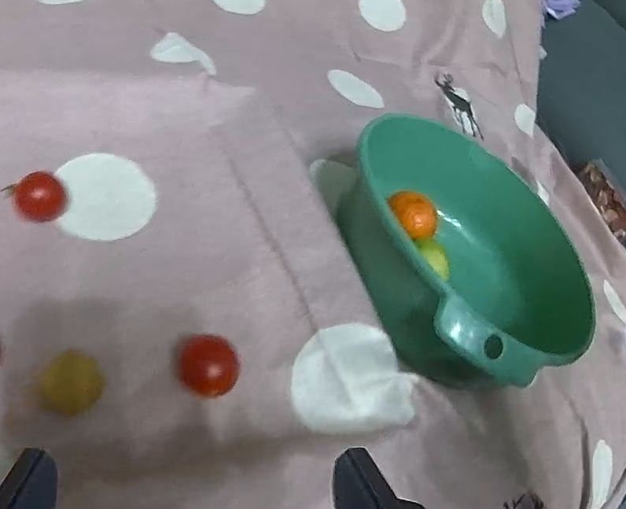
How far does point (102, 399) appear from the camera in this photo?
198 mm

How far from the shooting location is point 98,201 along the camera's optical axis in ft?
0.88

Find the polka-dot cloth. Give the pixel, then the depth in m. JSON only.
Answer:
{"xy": [124, 27], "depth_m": 0.404}

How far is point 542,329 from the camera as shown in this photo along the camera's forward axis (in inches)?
13.58

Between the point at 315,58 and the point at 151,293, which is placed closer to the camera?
the point at 151,293

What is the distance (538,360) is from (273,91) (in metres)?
0.32

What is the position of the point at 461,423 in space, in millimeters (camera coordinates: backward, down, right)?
(-255, 91, 88)

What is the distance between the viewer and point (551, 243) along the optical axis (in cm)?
36.5

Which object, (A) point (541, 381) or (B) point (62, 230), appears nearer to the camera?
(B) point (62, 230)

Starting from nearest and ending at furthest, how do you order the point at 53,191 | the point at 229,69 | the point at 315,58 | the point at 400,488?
the point at 400,488 → the point at 53,191 → the point at 229,69 → the point at 315,58

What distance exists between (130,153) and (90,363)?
0.535 feet

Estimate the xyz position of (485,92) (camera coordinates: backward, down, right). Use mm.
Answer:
(-663, -242, 264)

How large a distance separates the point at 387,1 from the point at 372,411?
22.36 inches

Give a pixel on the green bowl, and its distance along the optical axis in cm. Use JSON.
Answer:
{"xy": [541, 294], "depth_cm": 36.5}

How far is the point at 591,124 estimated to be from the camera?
710 millimetres

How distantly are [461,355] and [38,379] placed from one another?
20.1 cm

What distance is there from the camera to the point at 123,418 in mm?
197

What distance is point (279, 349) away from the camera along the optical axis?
9.82 inches

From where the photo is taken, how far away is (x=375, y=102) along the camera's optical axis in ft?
1.69
